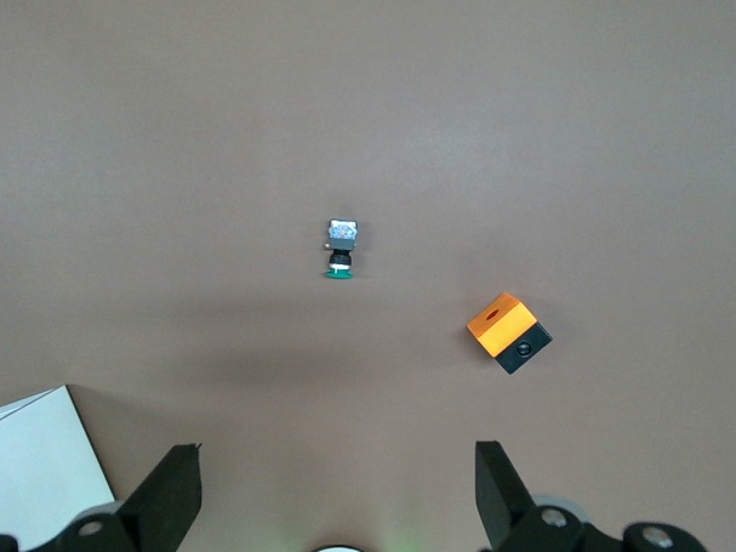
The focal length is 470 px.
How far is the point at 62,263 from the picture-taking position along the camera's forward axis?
0.66 m

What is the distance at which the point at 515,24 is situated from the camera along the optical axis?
23.71 inches

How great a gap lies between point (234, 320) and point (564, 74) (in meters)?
0.56

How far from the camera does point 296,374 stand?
676mm

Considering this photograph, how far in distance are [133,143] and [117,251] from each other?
151 millimetres

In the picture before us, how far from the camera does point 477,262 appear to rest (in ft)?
2.13

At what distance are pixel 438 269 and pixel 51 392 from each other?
567mm

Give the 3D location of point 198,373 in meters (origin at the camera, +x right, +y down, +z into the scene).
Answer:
(-0.246, 0.141, 0.678)

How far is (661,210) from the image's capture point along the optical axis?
63.2 cm

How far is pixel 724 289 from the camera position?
0.65 meters

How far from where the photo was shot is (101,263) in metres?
0.66

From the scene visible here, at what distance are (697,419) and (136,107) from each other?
904mm

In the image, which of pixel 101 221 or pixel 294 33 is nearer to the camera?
pixel 294 33

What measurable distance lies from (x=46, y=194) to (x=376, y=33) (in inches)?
19.73

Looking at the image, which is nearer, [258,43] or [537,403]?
[258,43]

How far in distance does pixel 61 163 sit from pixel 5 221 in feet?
0.39

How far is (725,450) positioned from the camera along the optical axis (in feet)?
2.23

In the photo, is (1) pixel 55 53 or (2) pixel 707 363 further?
(2) pixel 707 363

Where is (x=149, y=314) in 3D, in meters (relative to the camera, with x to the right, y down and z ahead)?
(-0.312, 0.055, 0.667)

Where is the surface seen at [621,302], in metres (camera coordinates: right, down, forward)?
(0.355, 0.037, 0.652)

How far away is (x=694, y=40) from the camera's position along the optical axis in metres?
0.60
